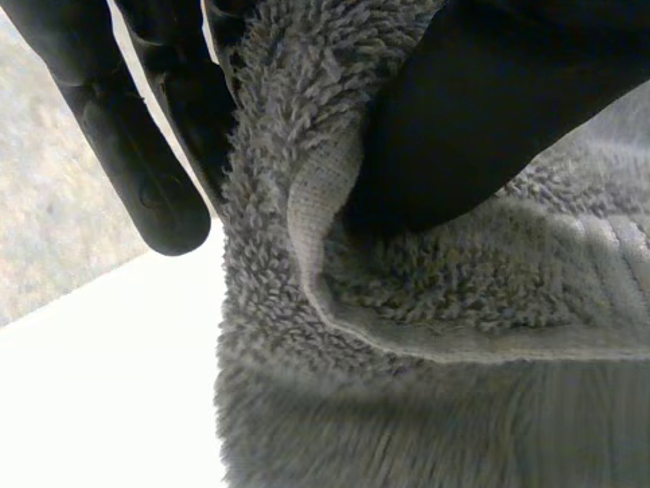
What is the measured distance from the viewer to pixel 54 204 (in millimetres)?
604

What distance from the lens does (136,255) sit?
0.650 m

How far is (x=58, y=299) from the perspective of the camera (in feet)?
2.058

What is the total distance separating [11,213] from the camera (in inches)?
23.21

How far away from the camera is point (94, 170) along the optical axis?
2.000 feet

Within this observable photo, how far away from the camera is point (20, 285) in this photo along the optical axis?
2.003ft

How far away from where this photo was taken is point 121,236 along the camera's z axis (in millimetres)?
638

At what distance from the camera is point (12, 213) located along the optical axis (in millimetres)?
590

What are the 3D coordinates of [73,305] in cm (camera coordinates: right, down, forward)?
(-28.2, 6.9, 58.5)

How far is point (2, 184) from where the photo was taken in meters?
0.579
